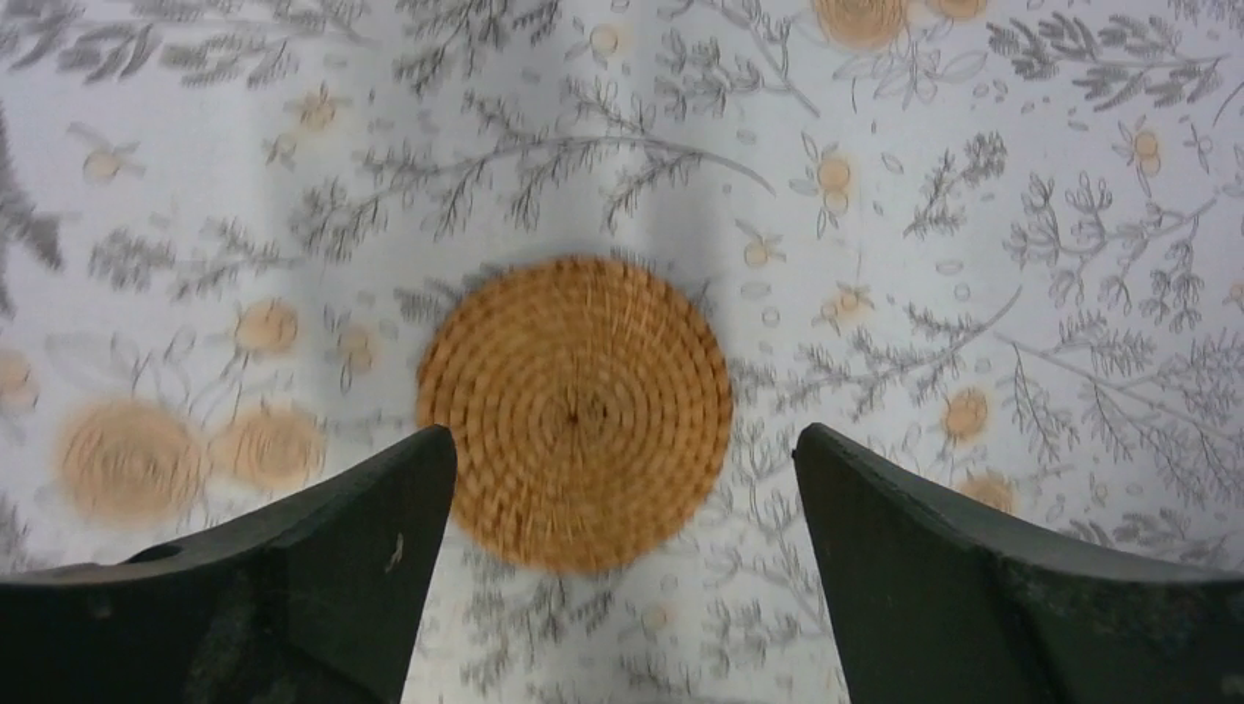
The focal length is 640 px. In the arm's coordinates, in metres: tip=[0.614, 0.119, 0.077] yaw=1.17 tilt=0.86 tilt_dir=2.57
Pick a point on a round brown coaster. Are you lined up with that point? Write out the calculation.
Round brown coaster: pixel (577, 382)
Going straight down, the gripper lands at: (589, 407)
Error right in the picture ≈ -0.004 m
Error up in the picture ≈ 0.009 m
Picture right, in the arm's axes = (cos(yaw), sin(yaw)) = (cos(1.17), sin(1.17)) = (0.390, 0.921)
Picture up, in the arm's axes = (-sin(yaw), cos(yaw)) = (-0.921, 0.390)
Move = error right * picture right + error up * picture up = -0.004 * (0.390, 0.921) + 0.009 * (-0.921, 0.390) = (-0.010, 0.000) m
New position = tip + move = (0.614, 0.119) + (-0.010, 0.000) = (0.604, 0.119) m
Length of the move = sqrt((-0.010)^2 + 0.000^2) = 0.010 m
Lined up (within 0.02 m)? 0.010 < 0.02, so yes
